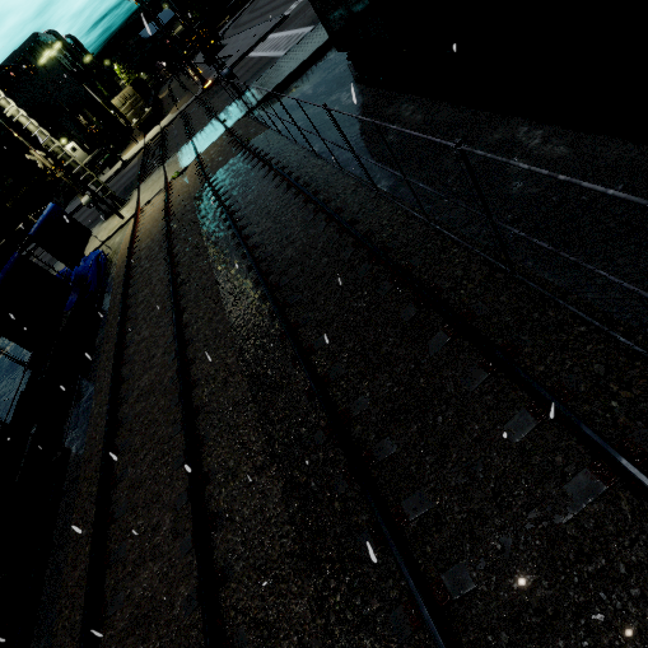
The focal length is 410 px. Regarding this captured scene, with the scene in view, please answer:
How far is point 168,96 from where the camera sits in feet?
183

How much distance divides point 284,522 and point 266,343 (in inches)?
129

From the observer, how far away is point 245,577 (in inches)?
197

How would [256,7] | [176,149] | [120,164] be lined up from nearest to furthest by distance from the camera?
[176,149] → [120,164] → [256,7]

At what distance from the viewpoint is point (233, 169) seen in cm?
1571

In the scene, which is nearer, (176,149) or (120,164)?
(176,149)

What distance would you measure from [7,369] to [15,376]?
6.56ft

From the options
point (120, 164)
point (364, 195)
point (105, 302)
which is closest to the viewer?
point (364, 195)

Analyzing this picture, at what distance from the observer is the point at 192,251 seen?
1294 centimetres

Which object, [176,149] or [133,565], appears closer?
[133,565]

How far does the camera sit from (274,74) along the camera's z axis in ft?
73.9

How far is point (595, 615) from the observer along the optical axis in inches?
124

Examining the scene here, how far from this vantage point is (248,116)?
804 inches

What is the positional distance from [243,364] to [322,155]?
7153 mm

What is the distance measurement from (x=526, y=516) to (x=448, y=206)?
5483mm

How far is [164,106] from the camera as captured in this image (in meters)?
50.6

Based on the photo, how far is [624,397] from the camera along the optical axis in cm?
383

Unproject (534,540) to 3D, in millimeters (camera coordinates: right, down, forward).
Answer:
(1824, 1874, 3609)

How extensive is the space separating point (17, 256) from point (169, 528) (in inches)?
455

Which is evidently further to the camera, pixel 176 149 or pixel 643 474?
pixel 176 149

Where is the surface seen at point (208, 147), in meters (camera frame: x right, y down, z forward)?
(-6.10, -9.33, 21.07)

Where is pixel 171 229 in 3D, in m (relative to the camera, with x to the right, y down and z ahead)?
(-5.85, -3.63, 15.43)

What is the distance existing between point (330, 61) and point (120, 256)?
13400 millimetres
